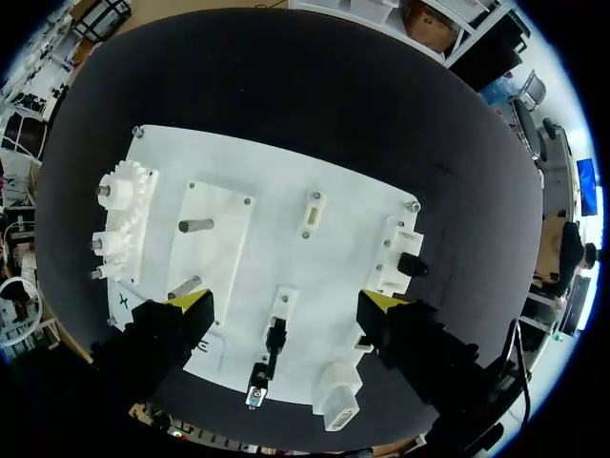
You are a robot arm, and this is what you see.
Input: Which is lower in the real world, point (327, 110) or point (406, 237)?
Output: Point (327, 110).
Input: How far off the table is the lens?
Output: 6.4 in.
